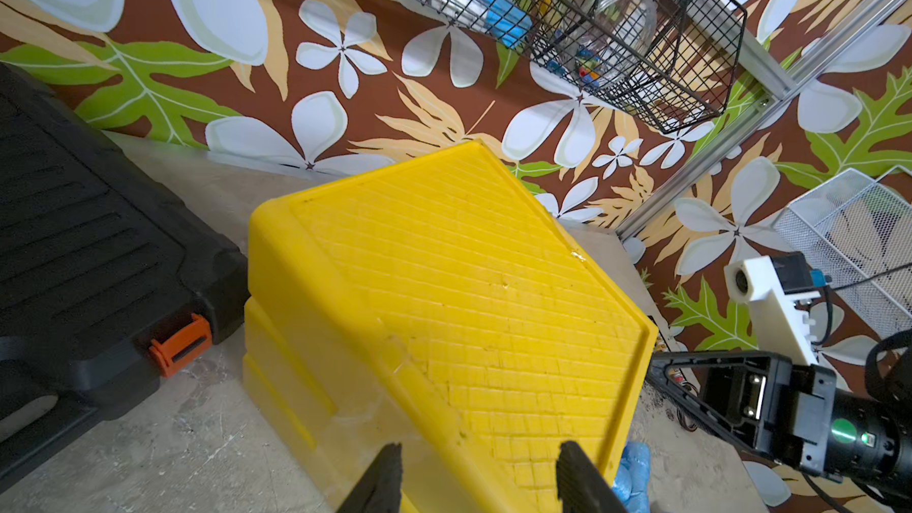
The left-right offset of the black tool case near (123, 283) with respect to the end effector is 0.248 m to the left.
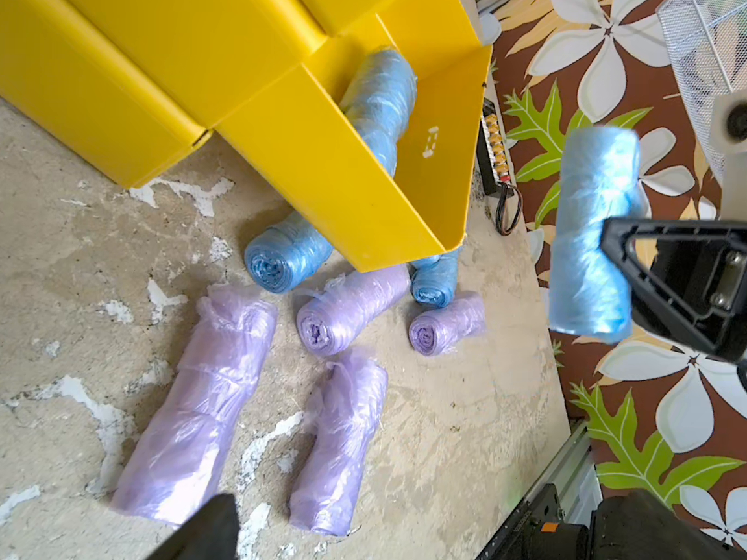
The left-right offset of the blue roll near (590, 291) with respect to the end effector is 0.078 m to the right.
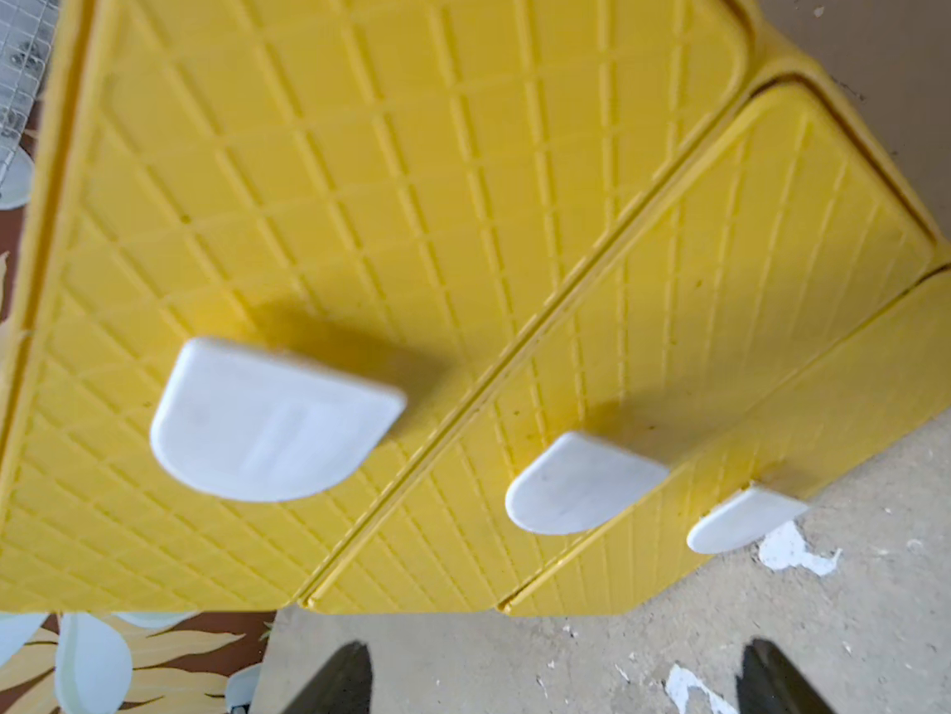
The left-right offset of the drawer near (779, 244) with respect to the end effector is 0.043 m to the right.
